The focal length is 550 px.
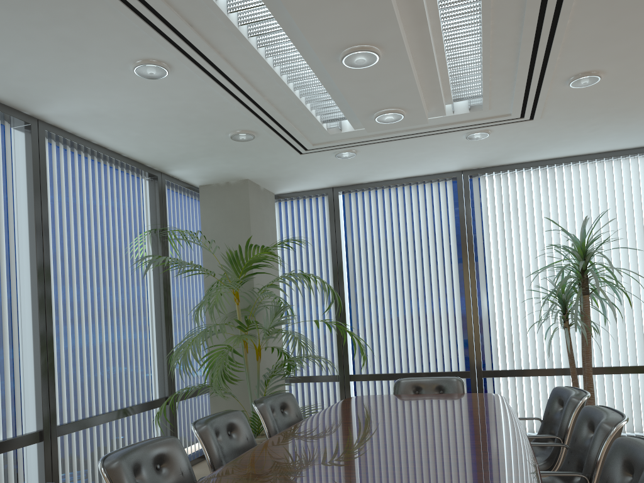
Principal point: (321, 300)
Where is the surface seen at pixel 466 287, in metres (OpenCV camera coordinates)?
(1.62, -0.15, 6.22)

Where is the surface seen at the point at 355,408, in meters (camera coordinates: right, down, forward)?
(0.25, 0.83, 4.27)

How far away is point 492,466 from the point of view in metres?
2.45

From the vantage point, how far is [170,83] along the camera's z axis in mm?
3614

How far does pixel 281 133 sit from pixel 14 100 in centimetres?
195

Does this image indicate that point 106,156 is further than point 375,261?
No

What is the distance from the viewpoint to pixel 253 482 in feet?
7.96

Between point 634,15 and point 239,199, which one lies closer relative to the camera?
point 634,15

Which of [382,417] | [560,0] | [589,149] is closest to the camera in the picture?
[560,0]

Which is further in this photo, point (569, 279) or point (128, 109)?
point (569, 279)

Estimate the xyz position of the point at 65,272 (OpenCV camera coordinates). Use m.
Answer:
(-2.02, -0.22, 4.37)

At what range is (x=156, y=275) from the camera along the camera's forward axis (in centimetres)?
553

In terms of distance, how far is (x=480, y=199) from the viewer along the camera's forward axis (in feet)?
20.8

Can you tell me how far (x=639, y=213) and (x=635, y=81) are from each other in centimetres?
220

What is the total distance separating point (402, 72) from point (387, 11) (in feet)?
2.23

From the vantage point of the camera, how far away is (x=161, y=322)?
5505 mm

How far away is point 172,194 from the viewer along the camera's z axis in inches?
239

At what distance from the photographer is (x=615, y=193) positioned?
19.5ft

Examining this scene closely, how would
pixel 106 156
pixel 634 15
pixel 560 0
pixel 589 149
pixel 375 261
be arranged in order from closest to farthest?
pixel 560 0, pixel 634 15, pixel 106 156, pixel 589 149, pixel 375 261

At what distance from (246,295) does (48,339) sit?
2364mm

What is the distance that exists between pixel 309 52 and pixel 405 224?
367cm

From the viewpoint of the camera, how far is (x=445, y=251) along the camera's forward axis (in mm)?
6413

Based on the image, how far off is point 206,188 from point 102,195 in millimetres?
1541
